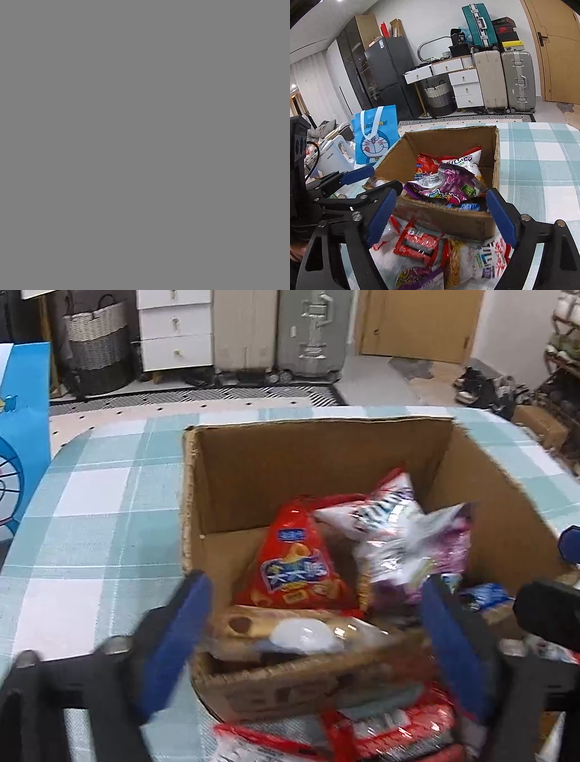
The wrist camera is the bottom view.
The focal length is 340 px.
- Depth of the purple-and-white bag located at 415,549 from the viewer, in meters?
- Approximately 0.173 m.
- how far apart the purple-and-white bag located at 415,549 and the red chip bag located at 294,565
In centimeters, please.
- Close to 6.7 cm.
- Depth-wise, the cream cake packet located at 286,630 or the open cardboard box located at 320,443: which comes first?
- The cream cake packet is closer to the camera.
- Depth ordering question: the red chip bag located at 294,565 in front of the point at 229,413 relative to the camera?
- yes
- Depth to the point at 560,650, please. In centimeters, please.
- 15.2 cm or so.
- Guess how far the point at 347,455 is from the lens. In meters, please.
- It's 0.234 m away.
